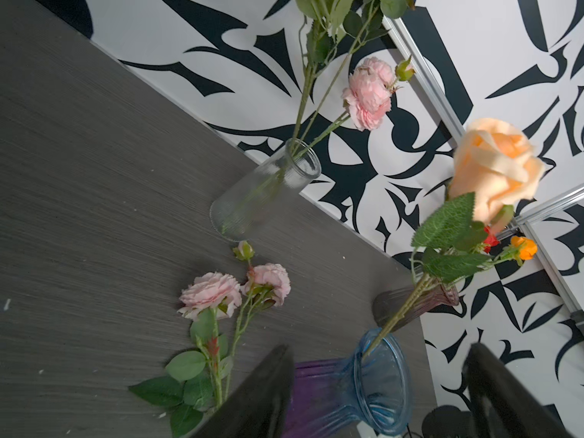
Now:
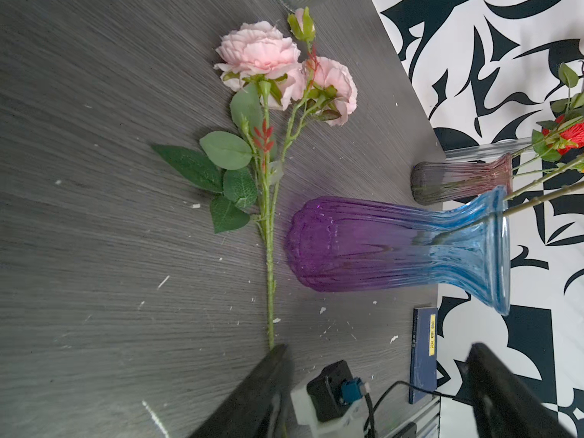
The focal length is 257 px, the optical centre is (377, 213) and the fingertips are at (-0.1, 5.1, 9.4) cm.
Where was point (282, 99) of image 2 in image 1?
[227, 311]
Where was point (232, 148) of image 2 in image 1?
[191, 362]
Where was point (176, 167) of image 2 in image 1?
[145, 398]
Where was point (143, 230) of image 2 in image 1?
out of view
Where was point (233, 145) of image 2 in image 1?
[192, 359]
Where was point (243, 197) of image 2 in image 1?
[200, 397]
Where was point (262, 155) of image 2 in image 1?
[213, 358]
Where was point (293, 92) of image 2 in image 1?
[235, 303]
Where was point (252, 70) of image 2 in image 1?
[201, 306]
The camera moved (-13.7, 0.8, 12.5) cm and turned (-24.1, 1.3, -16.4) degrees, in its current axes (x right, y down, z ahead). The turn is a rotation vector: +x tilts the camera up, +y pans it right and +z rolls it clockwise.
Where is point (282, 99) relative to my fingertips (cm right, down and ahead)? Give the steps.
In image 1: (227, 311)
Lens distortion: small
Corrected for the turn = (227, 311) rotated by (24.1, -1.3, 16.4) degrees = (218, 155)
Parallax in x = 218 - 282 = -64 px
Pixels from centre = 218 - 377 = -159 px
Depth = (focal length * move right - pixels from centre * move ahead) / parallax = (257 * (-13.7) - (-159) * 12.5) / (-64) = (-3520.9 - (-1987.5)) / (-64) = -1533.4 / (-64) = 24.0 cm
Right of the camera ≈ -8.9 cm
Down from the camera ≈ -9.9 cm
Offset = (right, down, depth) - fingertips = (-8.9, -9.9, 24.0) - (-0.1, 5.1, 9.4) = (-8.8, -15.0, 14.6) cm
Between the fingers? no
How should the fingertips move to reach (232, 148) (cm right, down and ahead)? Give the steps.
In image 1: (191, 362)
Lens distortion: small
Corrected for the turn = (191, 362) rotated by (24.1, -1.3, 16.4) degrees = (183, 191)
Parallax in x = 183 - 232 = -49 px
Pixels from centre = 183 - 377 = -194 px
Depth = (focal length * move right - pixels from centre * move ahead) / parallax = (257 * (-13.7) - (-194) * 12.5) / (-49) = (-3520.9 - (-2425)) / (-49) = -1095.9 / (-49) = 22.4 cm
Right of the camera ≈ -12.7 cm
Down from the camera ≈ -5.2 cm
Offset = (right, down, depth) - fingertips = (-12.7, -5.2, 22.4) - (-0.1, 5.1, 9.4) = (-12.6, -10.3, 13.0) cm
Between the fingers? no
